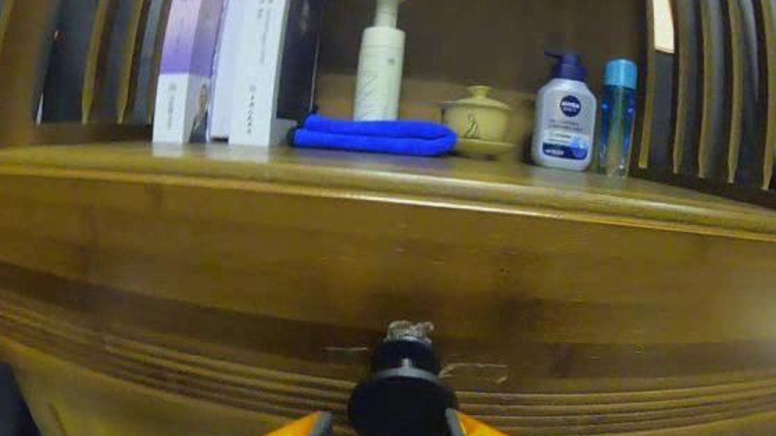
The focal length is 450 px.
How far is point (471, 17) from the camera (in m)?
0.50
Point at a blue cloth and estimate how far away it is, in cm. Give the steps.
Location: (354, 135)
Edge pixels: (293, 131), (456, 140)
Span in pixels = √((456 - 293)² + (140 - 131)²) = 163 px
Physical span ≈ 13.7 cm
Distance from the camera = focal length · physical span / span in pixels = 450 · 13.7 / 163 = 37.8 cm
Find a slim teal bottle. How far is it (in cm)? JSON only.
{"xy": [619, 72], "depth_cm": 41.8}
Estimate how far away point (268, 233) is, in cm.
19.3
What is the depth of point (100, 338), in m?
0.21
